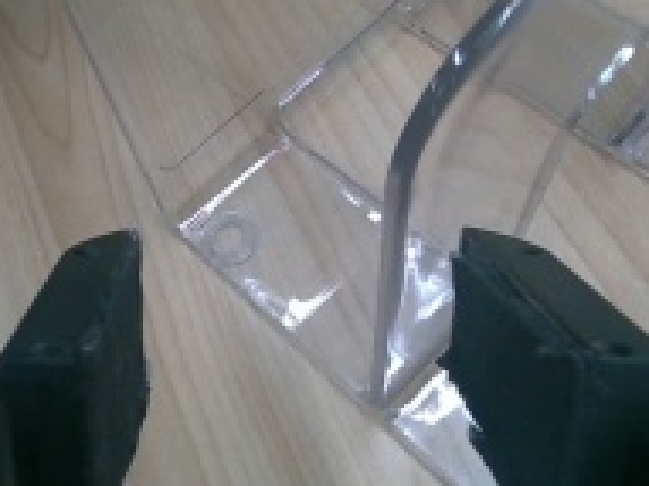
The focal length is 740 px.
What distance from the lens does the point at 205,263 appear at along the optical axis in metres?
0.21

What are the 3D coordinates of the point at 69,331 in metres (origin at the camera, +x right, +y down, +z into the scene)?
(-0.026, 0.009, 0.073)

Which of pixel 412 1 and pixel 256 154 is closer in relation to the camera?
pixel 256 154

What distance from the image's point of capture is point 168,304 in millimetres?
202

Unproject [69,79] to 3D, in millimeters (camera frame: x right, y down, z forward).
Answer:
(-86, -55, 240)

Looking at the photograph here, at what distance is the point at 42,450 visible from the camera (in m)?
0.07

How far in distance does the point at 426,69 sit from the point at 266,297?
0.09m

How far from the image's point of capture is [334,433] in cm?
18.5

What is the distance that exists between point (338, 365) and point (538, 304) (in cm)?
11.3

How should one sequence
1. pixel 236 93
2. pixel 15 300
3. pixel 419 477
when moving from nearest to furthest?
pixel 419 477 → pixel 15 300 → pixel 236 93

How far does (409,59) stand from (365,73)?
1.5 cm

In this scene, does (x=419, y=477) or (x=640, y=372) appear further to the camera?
(x=419, y=477)

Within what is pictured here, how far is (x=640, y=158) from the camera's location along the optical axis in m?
0.22

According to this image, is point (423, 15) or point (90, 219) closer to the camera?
point (90, 219)

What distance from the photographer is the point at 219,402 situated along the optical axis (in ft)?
0.62

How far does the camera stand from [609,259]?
7.98 inches

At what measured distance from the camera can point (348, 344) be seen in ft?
0.64

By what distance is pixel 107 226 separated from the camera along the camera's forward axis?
21.4 cm

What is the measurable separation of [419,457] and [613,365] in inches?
4.57

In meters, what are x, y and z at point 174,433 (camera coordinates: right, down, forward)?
(-0.038, 0.049, 0.186)

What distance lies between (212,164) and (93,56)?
6.4cm

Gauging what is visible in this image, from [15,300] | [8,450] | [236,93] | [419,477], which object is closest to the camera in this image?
[8,450]

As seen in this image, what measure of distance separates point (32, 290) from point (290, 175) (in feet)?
0.27
